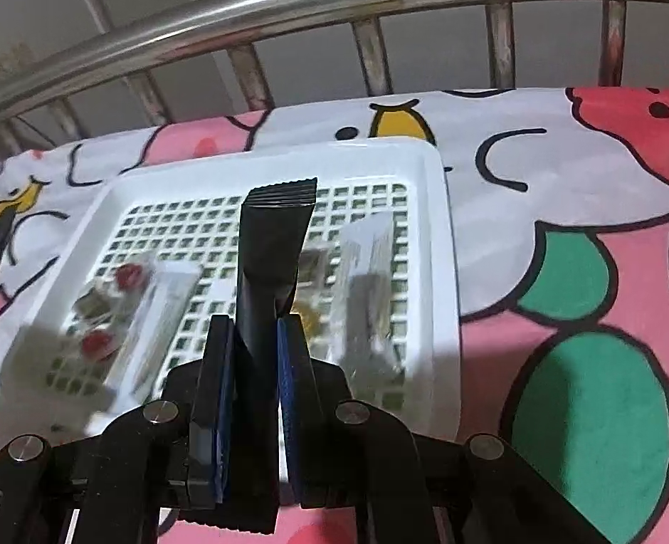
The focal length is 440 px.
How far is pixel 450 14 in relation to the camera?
1229 mm

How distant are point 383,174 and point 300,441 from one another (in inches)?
11.67

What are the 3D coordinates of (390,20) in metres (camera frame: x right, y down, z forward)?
(0.218, -0.817, 1.278)

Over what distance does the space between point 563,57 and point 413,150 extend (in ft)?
4.486

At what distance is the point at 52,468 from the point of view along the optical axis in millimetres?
61

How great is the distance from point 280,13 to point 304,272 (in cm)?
26.5

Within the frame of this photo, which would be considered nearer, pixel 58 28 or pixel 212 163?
pixel 212 163

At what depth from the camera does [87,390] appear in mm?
267

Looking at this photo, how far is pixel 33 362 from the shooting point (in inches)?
11.06

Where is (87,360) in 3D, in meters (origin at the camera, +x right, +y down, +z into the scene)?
(-0.177, 0.071, 0.281)

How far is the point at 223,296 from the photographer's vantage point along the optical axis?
305 millimetres

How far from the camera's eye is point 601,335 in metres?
0.238

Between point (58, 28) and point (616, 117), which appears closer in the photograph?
point (616, 117)

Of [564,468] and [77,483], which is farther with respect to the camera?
[564,468]

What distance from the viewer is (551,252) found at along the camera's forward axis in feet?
0.929

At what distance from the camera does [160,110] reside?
482 millimetres

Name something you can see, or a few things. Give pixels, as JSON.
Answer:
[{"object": "long clear packet", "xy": [364, 281]}]

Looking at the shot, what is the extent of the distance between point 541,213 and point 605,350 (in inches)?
4.54
